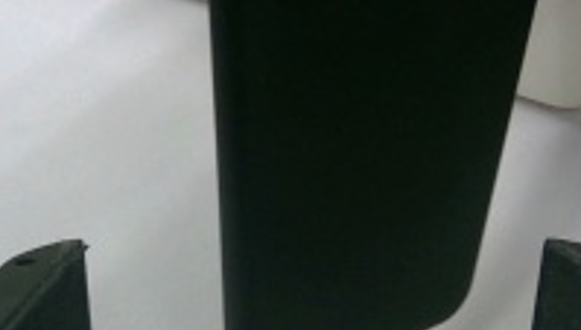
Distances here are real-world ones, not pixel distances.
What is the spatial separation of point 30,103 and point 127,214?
0.297ft

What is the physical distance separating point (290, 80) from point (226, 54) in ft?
0.044

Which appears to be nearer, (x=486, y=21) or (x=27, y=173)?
(x=486, y=21)

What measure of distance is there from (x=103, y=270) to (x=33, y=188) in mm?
56

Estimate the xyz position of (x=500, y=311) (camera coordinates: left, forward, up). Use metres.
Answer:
(-0.072, 0.217, -0.050)

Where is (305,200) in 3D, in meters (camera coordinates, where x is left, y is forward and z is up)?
(-0.003, 0.136, -0.008)

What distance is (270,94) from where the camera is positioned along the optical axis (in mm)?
122

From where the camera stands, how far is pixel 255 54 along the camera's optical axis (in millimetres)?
118

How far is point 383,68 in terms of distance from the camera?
0.134 m

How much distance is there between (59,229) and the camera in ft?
0.783

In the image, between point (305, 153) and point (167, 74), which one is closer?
point (305, 153)

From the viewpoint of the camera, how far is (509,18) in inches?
5.87

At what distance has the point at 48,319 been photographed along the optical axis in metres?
0.079

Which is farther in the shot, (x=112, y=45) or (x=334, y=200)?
(x=112, y=45)

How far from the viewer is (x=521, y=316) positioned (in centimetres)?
21.5

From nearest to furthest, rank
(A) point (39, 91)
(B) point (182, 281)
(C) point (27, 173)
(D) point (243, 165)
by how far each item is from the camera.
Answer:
(D) point (243, 165)
(B) point (182, 281)
(C) point (27, 173)
(A) point (39, 91)

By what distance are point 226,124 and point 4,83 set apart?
0.225 m

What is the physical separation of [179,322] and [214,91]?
0.111m

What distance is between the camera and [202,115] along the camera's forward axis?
293 mm

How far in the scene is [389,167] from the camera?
0.482ft

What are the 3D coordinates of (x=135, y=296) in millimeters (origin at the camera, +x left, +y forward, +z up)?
(54, 217, -46)

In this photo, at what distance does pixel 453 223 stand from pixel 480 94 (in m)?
0.035

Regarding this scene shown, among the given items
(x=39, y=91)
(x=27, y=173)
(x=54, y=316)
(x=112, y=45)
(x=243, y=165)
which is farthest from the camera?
(x=112, y=45)
